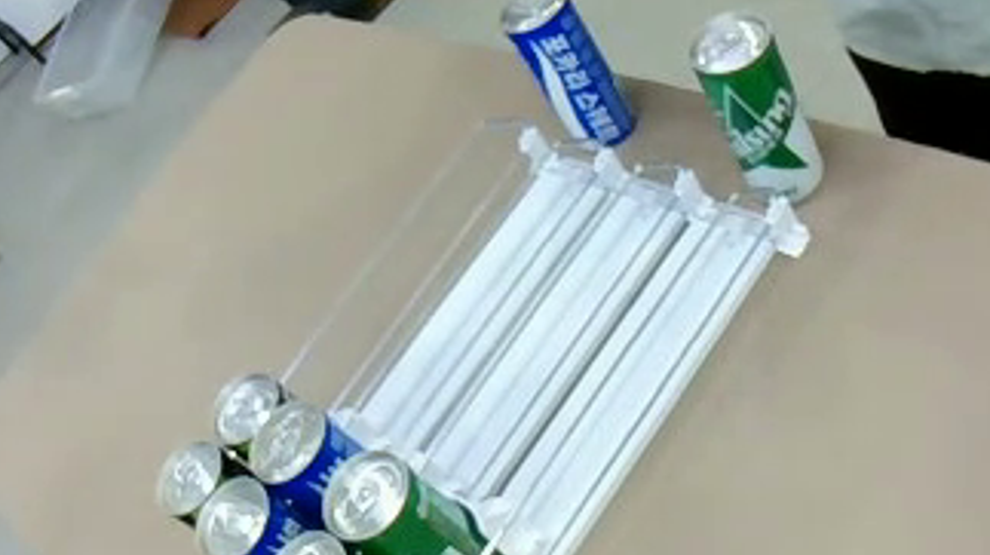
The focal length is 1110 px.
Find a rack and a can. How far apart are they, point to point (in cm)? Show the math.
Rack: at (586, 277), depth ≈ 75.7 cm
Can: at (737, 56), depth ≈ 62.9 cm
Gap in the image plane ≈ 14.9 cm
Depth gap = 75.7 − 62.9 = 12.8 cm
Distance = √(gap in the image plane² + depth gap²) = √(14.9² + 12.8²) = 19.6 cm
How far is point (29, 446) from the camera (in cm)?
96.0
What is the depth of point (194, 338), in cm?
92.6
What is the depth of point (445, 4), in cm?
267.9
